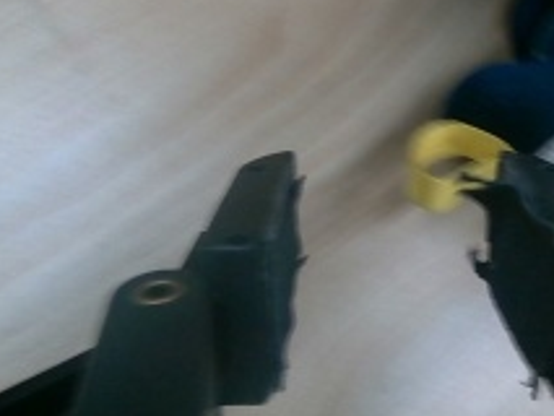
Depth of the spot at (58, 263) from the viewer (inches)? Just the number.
7.5

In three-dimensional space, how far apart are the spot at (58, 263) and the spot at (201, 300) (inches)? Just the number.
5.0

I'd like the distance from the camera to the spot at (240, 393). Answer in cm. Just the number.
8.6

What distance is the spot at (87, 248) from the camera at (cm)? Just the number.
19.1

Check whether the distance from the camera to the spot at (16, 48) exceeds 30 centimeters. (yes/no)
No.

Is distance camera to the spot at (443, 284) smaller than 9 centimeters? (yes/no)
No.

